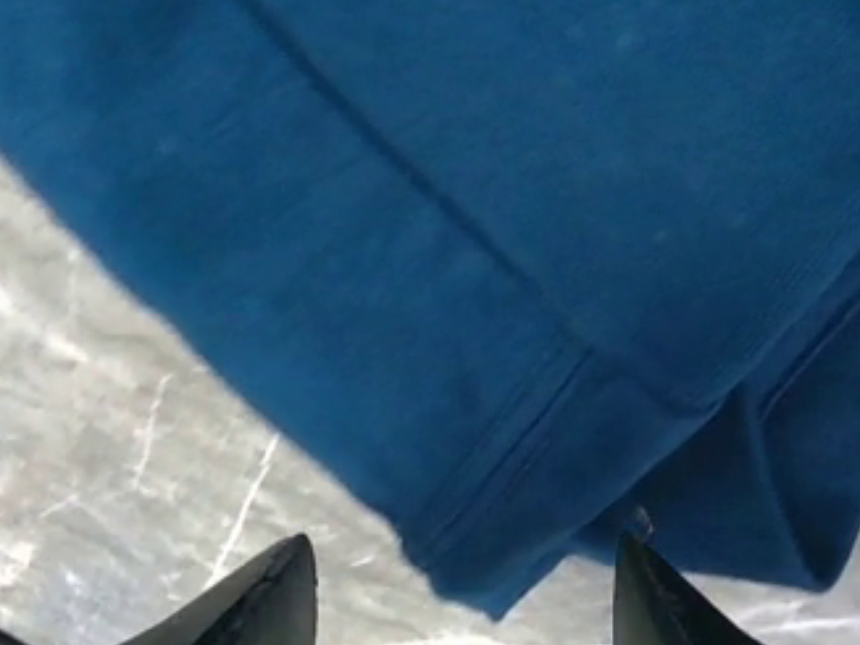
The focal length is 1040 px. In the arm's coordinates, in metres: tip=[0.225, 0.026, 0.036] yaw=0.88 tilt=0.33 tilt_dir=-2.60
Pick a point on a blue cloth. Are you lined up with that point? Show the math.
Blue cloth: pixel (590, 164)
Going straight down, the gripper lands at: (480, 518)
Gap right in the picture ~ 0.011 m
Gap up in the picture ~ 0.056 m
Picture right, in the arm's axes = (cos(yaw), sin(yaw)) = (cos(0.88), sin(0.88)) = (0.637, 0.771)
Picture up, in the arm's axes = (-sin(yaw), cos(yaw)) = (-0.771, 0.637)
Move = gap right * picture right + gap up * picture up = 0.011 * (0.637, 0.771) + 0.056 * (-0.771, 0.637) = (-0.036, 0.044) m
Target = tip + move = (0.225, 0.026) + (-0.036, 0.044) = (0.189, 0.070) m
Distance to move = sqrt((-0.036)**2 + 0.044**2) = 0.057 m
Lined up (within 0.02 m)? 0.057 >= 0.02, so no
